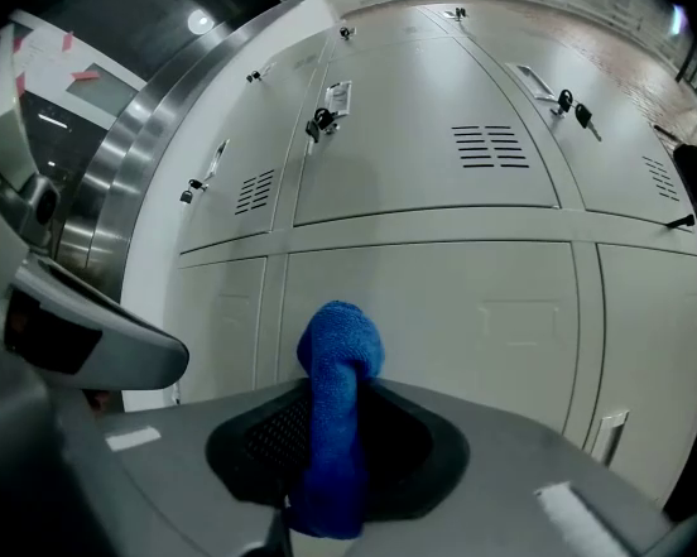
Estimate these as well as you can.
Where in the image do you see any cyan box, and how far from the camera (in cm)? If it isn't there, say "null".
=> null
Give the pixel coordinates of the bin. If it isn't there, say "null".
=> null
Give the pixel coordinates of a blue cloth. If it isn't there, say "null".
=> (339,335)
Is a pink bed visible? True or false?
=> False
What's the range from the camera to the locker doors at (445,301)? Tell me briefly. If it isn't there, say "null".
=> 13.3 cm or so.
